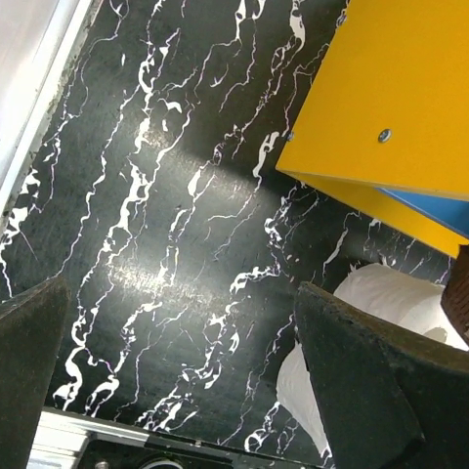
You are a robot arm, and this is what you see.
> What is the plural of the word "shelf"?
Shelves
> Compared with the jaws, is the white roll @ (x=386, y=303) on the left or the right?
right
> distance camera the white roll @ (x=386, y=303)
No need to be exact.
40 cm
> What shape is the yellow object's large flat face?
It has straight edges and a square corner, like a rectangle, though part of it is out of view.
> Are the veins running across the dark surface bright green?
No, they're white.
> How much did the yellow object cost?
The photo doesn't show its price, so I can't tell.
